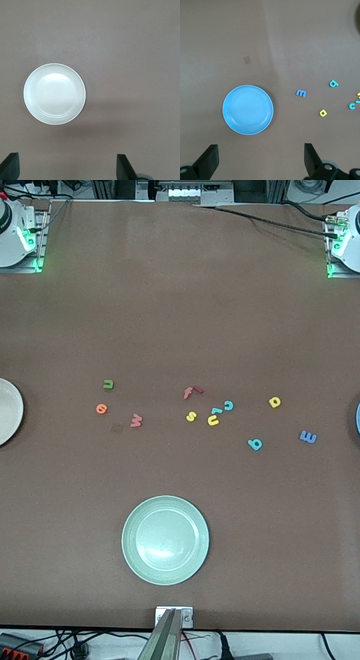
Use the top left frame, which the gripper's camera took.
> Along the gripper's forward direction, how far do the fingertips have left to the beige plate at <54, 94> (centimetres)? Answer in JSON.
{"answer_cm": 39.2}
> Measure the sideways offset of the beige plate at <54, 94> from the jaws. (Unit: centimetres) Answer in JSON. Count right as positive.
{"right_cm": -7.1}
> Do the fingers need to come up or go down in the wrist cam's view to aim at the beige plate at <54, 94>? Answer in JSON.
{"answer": "up"}
